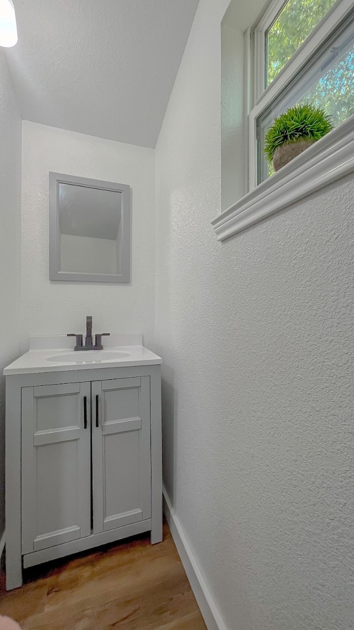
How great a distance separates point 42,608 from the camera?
3.07 ft

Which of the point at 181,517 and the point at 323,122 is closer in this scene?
the point at 323,122

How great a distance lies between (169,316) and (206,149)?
0.81 m

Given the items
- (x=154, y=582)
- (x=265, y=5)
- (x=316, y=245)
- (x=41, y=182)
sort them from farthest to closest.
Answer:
(x=41, y=182)
(x=154, y=582)
(x=265, y=5)
(x=316, y=245)

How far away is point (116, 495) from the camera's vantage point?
1.16 metres

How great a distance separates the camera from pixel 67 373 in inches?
42.8

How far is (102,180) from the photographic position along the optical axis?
1676 mm

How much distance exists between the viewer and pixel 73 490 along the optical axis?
3.62ft

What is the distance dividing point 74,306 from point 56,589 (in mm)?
1318

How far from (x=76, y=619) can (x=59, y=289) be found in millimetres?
1479

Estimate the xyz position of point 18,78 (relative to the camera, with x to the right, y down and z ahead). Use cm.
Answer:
(-80, -120, 128)

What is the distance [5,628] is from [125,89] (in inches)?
76.4

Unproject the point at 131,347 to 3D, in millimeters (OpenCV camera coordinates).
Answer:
(-300, 219, 1678)

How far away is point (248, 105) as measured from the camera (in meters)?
0.87

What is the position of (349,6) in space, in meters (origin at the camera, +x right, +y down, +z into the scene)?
(0.37, -0.66, 0.54)

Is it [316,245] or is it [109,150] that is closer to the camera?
[316,245]

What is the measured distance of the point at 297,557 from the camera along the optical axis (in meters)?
0.51

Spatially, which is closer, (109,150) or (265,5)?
(265,5)

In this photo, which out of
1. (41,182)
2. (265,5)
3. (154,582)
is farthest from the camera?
(41,182)

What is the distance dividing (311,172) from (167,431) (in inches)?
53.8

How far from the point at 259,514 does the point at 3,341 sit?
1242 millimetres

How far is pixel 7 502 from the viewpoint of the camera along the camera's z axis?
101 centimetres

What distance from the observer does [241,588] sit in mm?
694
